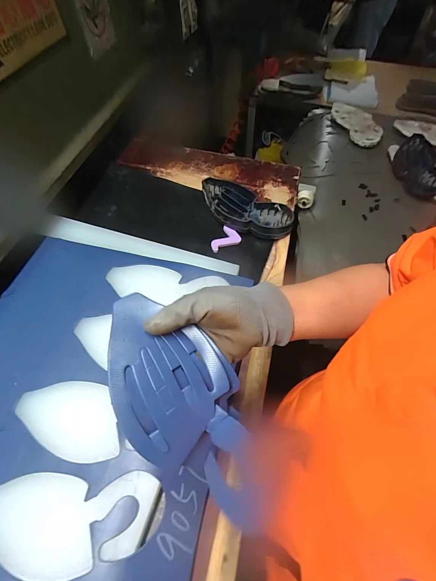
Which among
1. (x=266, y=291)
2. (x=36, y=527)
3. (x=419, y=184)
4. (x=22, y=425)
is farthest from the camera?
(x=419, y=184)

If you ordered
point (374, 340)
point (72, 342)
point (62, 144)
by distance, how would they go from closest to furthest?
point (374, 340)
point (72, 342)
point (62, 144)

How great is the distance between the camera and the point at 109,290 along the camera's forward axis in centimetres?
49.7

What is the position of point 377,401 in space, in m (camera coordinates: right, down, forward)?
(0.117, 0.082, 0.197)

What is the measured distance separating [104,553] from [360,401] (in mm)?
337

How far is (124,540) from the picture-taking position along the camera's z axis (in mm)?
318

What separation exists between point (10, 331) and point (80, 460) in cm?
23.5

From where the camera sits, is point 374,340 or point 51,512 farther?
point 51,512

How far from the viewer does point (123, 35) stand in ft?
2.199

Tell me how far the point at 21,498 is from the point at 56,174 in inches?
20.61

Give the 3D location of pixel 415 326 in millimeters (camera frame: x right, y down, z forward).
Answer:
(157, 29, 215)

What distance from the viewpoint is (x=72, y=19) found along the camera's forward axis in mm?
524

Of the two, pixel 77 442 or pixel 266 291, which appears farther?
pixel 77 442

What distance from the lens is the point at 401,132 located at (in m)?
0.916

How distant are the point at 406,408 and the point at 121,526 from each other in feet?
1.128

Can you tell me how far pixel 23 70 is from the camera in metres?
0.462

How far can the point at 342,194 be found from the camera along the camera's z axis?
78.6cm

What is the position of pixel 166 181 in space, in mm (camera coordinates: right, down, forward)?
(-126, -268, 692)

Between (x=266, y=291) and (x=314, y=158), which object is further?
(x=314, y=158)

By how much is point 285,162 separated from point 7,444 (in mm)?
1064

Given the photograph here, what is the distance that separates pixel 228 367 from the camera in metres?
0.264

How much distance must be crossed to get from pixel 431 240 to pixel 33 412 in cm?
52.6

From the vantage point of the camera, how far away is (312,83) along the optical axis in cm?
130.6
